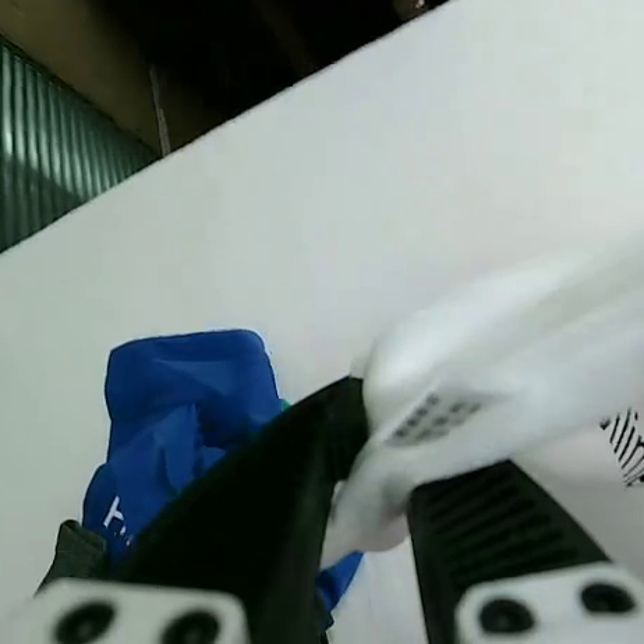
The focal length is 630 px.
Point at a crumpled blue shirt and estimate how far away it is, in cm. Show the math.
Position in the image: (169, 421)
Endpoints: (94, 475), (250, 332)
Apparent size = √((250 - 94)² + (475 - 332)²) = 212 px
Physical size ≈ 13.6 cm
Distance from the camera = focal length · physical size / apparent size = 630 · 13.6 / 212 = 40.4 cm
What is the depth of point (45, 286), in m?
0.529
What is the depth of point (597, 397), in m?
0.119
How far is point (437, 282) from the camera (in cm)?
40.3
